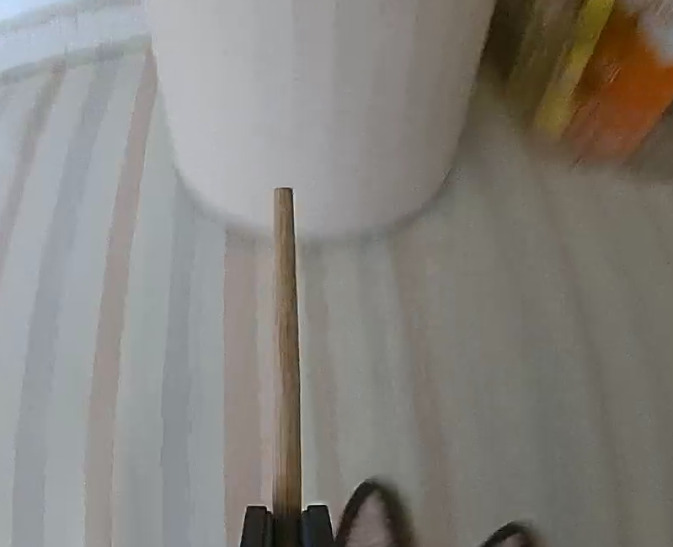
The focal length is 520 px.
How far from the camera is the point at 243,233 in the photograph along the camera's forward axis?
266 mm

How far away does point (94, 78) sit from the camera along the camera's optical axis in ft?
0.991

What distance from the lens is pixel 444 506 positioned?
0.187 m

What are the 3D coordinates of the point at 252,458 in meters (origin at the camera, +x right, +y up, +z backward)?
(-0.034, -0.075, -0.200)

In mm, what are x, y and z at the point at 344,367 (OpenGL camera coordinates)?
(4, -40, -222)

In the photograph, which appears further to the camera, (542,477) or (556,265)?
(556,265)

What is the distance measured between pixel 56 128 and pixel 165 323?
196mm

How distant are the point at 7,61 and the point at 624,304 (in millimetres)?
395

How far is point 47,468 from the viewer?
0.643 ft

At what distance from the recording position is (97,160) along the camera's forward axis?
30.9 centimetres

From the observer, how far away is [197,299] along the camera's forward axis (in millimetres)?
244

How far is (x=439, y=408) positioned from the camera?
211 mm

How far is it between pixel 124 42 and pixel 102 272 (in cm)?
15.1

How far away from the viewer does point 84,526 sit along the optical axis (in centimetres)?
18.1

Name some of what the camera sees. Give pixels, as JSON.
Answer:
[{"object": "wooden chopstick", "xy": [285, 353]}, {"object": "tall white cylindrical holder", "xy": [321, 24]}]

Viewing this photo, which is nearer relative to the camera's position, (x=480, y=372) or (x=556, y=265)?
(x=480, y=372)

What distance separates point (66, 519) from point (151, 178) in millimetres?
199

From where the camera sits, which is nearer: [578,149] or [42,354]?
[42,354]
